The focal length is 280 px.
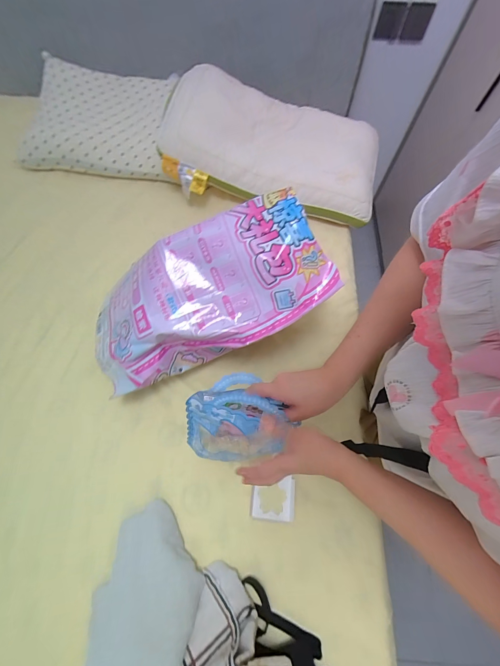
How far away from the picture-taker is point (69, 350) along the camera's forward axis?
0.69 meters

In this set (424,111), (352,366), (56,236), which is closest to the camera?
(352,366)

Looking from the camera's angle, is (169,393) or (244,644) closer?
(244,644)

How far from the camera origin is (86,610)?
0.52 metres

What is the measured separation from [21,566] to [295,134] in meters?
1.27

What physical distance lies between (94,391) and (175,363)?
0.819 ft

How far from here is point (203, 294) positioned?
0.52m

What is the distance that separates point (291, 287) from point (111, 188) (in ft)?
2.53

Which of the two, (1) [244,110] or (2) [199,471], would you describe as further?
(1) [244,110]

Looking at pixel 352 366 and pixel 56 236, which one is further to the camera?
pixel 56 236

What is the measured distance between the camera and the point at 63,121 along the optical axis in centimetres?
88.0

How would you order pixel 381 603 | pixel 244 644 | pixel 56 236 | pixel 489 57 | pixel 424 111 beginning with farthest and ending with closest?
pixel 424 111 → pixel 489 57 → pixel 56 236 → pixel 381 603 → pixel 244 644

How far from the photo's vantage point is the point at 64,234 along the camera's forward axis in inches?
33.32

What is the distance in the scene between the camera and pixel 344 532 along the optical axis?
1.789 feet

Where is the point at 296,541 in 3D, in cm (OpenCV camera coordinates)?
(9.1, 40.2, 53.9)

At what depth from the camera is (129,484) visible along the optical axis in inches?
23.25

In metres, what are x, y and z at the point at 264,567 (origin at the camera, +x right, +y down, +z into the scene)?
(0.027, 0.440, 0.524)

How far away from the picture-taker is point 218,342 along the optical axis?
54.7 centimetres

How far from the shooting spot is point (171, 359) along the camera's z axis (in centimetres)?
58.1

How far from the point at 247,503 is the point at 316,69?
1.27 metres

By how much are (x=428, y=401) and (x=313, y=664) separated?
0.56m

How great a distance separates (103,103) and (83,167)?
22.9 cm

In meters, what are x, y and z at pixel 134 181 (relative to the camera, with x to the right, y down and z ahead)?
(-0.378, -0.499, 0.922)
